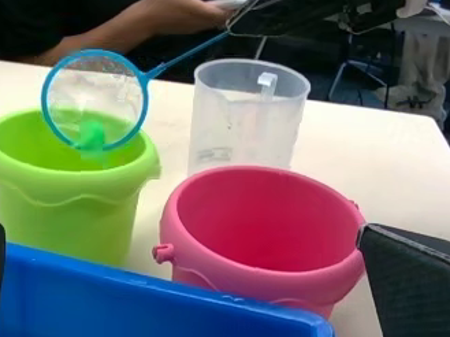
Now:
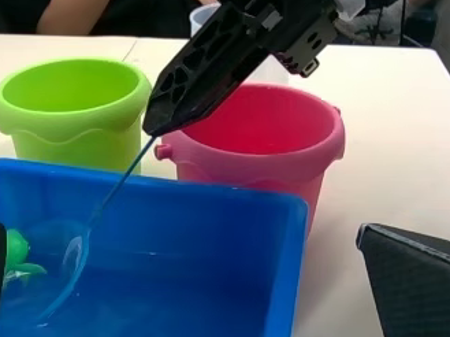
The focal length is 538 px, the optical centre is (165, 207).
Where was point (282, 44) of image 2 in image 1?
moved
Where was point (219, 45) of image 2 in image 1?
moved
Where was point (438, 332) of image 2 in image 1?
on the gripper
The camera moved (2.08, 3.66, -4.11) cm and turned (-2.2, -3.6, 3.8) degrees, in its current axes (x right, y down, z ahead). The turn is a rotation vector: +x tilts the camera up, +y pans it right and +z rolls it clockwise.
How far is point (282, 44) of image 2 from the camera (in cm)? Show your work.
Same point in image 1: it moved, so can't triangulate
Depth ≈ 23.2 cm
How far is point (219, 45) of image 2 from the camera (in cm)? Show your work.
Same point in image 1: it moved, so can't triangulate
Depth ≈ 24.3 cm
